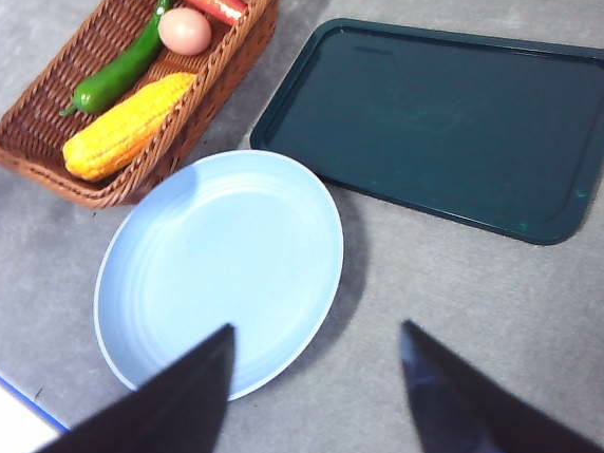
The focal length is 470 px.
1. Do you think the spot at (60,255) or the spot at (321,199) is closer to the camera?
spot at (321,199)
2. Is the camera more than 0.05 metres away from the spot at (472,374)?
Yes
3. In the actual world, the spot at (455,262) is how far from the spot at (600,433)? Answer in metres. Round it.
0.12
